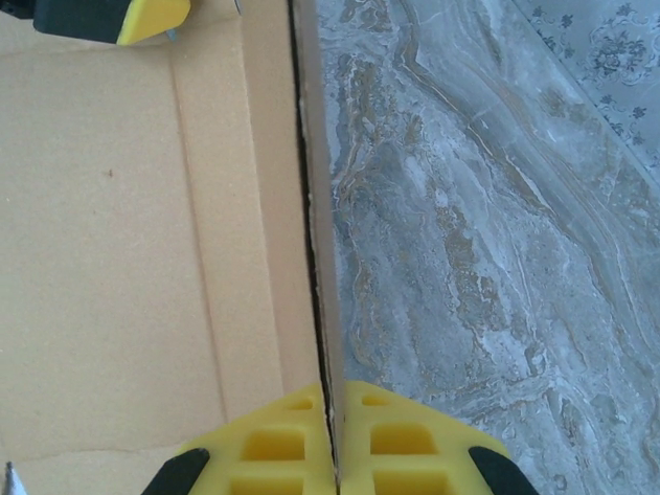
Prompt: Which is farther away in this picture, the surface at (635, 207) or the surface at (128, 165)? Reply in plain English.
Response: Between the surface at (635, 207) and the surface at (128, 165), the greater distance from the camera belongs to the surface at (635, 207).

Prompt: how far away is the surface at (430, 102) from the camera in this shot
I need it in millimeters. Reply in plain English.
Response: The surface at (430, 102) is at a depth of 384 mm.

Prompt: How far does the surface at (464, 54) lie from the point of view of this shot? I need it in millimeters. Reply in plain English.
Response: The range from the camera to the surface at (464, 54) is 398 mm.

